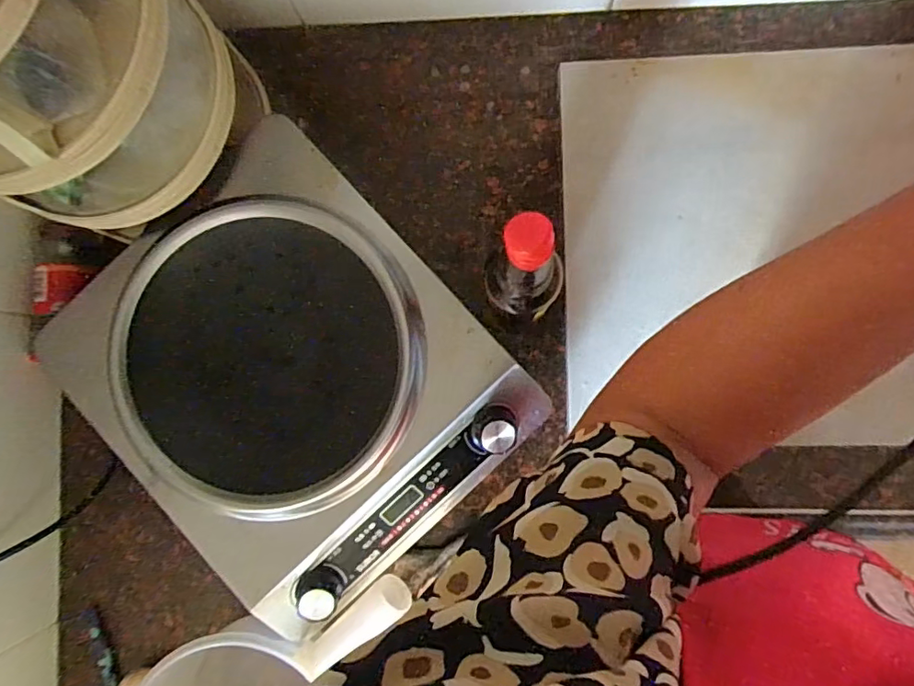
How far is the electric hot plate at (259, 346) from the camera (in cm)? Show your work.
Endpoints: (148, 235), (428, 533)
Actual size ≈ 38.6 cm
Apparent size = √((428 - 148)² + (533 - 235)²) = 409 px
Focal length ≈ 570 px
Depth = focal length × actual size / apparent size = 570 × 38.6 / 409 = 53.8 cm
